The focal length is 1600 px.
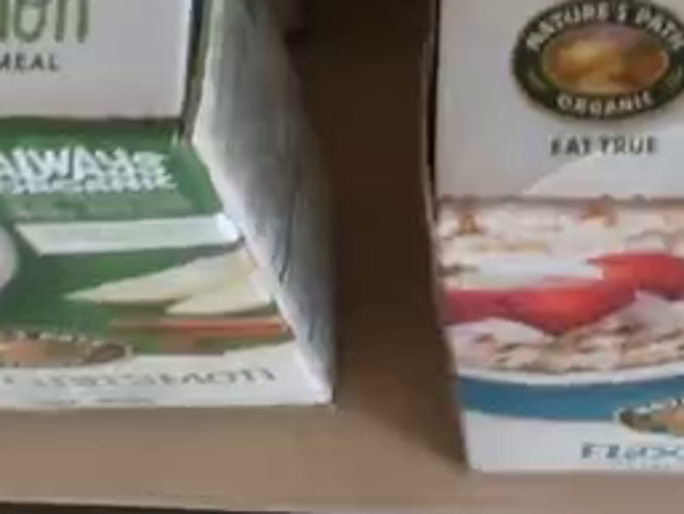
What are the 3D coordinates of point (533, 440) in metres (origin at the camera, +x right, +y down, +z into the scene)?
(0.046, 0.044, 0.386)

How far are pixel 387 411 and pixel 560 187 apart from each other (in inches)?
8.27

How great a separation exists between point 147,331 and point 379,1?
16.2 centimetres

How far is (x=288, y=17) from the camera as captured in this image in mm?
469

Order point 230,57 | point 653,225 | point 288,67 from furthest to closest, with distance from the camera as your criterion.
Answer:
point 288,67, point 230,57, point 653,225

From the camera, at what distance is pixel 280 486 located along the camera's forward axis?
0.450 metres

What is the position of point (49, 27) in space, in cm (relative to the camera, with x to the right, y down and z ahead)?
(-4.6, -3.6, 26.8)

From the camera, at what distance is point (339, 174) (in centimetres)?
47.0

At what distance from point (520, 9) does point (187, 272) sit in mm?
96

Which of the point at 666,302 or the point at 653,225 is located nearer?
the point at 653,225

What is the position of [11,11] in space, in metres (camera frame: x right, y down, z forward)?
(-0.052, -0.038, 0.269)

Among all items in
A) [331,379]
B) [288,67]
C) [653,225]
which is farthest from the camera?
[331,379]

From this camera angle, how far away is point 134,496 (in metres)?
0.454

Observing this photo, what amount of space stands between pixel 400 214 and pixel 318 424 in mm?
65

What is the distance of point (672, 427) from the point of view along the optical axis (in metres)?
0.367

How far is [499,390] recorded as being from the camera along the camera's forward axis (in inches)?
13.60

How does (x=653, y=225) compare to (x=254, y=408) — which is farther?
(x=254, y=408)

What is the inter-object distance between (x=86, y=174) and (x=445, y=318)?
0.071m

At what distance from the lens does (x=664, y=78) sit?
0.251 metres

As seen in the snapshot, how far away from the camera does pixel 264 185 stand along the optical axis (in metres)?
0.322

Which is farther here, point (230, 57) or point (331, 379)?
point (331, 379)

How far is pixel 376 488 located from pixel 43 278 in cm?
15.3

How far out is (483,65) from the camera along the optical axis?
25.7 cm
